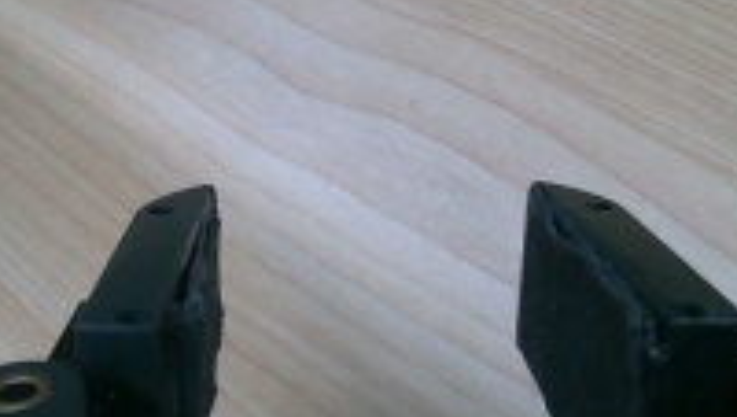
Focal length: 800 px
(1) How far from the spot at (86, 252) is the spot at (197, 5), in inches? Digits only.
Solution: 2.5
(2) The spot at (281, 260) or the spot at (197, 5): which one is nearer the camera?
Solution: spot at (281, 260)
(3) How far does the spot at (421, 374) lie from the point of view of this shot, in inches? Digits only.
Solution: 5.6
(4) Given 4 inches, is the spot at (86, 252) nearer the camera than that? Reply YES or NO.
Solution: NO
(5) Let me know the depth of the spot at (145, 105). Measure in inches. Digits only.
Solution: 6.6
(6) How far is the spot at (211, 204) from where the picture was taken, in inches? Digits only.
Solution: 3.9
